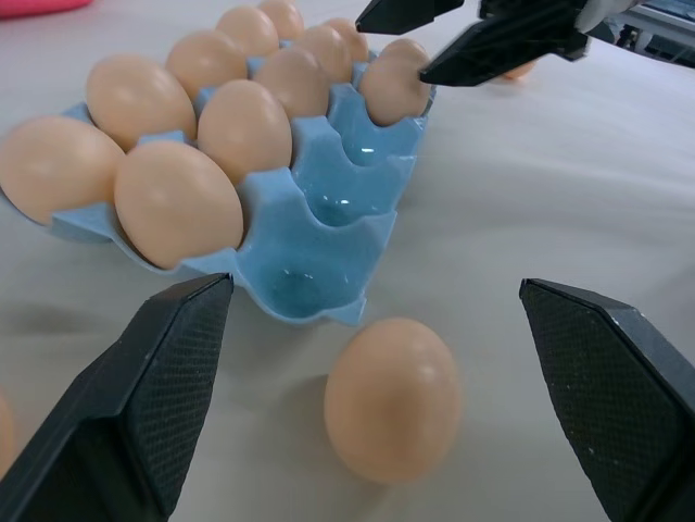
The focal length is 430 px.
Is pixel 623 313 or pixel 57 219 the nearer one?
pixel 623 313

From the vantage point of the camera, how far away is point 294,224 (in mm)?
158

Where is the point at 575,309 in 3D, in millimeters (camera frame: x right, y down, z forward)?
(43, 9, 79)

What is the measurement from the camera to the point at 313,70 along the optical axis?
0.688 feet

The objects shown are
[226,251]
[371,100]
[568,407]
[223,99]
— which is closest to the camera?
[568,407]

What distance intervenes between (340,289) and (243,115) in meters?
0.08

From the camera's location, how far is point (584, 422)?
0.07 m

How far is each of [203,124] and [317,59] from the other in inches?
3.82

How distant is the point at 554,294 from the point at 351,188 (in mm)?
120

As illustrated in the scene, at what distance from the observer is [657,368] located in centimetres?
6.1

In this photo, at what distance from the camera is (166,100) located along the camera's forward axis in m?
0.18

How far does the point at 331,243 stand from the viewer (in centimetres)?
16.2

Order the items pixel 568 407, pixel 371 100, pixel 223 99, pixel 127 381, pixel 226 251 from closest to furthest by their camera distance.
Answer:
pixel 127 381, pixel 568 407, pixel 226 251, pixel 223 99, pixel 371 100

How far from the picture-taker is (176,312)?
7.2 centimetres

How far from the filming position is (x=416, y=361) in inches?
4.44

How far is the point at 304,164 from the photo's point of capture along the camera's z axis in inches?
7.24

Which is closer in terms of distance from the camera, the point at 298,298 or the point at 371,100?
the point at 298,298

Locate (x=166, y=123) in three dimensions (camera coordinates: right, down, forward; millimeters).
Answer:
(-75, -58, 177)

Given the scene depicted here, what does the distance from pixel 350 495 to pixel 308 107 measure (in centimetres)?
16.5

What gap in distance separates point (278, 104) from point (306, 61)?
4.5cm

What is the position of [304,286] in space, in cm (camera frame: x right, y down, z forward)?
(-1.5, 0.9, 16.1)

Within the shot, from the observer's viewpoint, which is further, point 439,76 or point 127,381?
point 439,76

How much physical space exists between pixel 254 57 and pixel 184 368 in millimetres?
216
